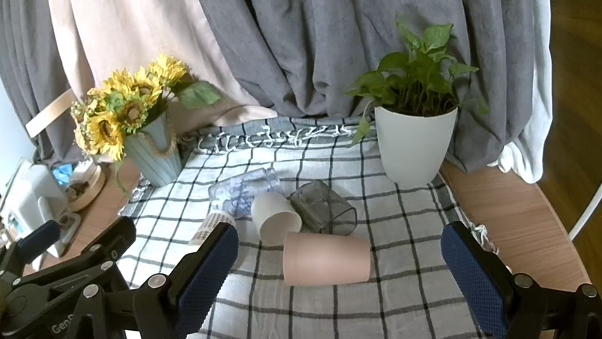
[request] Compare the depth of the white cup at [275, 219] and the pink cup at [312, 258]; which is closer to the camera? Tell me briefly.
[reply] The nearer one is the pink cup.
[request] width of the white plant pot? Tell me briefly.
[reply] 4.6 in wide.
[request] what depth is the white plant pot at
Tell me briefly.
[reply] Roughly 15.9 in from the viewpoint.
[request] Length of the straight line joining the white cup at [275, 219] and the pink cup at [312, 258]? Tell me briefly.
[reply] It's about 3.7 in.
